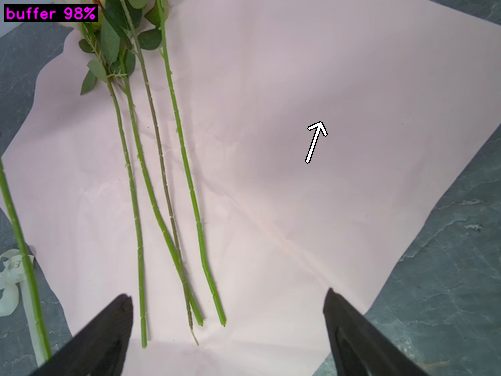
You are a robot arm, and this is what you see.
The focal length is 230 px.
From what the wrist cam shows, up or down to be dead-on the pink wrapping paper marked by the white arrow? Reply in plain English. Up, toward the pink wrapping paper marked by the white arrow.
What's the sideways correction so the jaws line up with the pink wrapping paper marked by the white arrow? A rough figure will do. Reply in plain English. Roughly 4 inches right.
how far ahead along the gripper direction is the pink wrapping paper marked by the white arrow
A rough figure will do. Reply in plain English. 7 inches from the fingertips.
